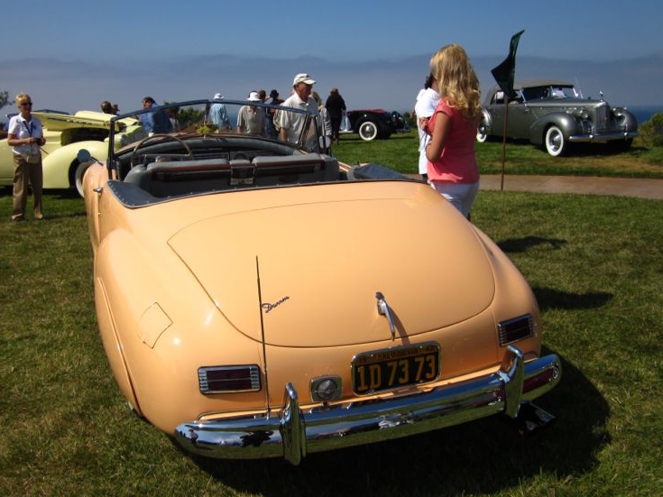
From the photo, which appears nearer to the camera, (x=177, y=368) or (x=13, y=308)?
(x=177, y=368)

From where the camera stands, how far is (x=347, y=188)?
122 inches

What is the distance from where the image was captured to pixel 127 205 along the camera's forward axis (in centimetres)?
298

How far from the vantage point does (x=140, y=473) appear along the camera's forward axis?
8.40ft

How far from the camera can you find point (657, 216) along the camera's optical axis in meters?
7.00

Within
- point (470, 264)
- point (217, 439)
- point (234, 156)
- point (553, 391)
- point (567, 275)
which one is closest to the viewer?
point (217, 439)

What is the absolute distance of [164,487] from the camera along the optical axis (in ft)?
8.10

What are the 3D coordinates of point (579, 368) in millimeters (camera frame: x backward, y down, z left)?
(-3406, 680, -1403)

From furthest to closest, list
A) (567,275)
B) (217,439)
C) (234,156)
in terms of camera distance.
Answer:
(567,275)
(234,156)
(217,439)

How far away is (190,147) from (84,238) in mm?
3350

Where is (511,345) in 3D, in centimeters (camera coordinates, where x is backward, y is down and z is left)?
(-238, 39, -71)

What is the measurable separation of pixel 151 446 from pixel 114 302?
76cm

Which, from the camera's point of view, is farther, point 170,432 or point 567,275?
point 567,275

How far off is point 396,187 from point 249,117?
5.41ft

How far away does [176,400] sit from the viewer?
2.09 m

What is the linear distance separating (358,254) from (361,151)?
13.1 metres

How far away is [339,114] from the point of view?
18602 mm

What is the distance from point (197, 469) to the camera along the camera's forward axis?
8.55ft

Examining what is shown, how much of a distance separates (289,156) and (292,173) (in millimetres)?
147

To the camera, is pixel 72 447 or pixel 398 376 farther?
pixel 72 447

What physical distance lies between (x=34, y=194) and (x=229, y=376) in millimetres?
7236

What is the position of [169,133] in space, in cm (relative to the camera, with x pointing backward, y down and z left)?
(-433, -84, 119)

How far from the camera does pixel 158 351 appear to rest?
7.05 ft
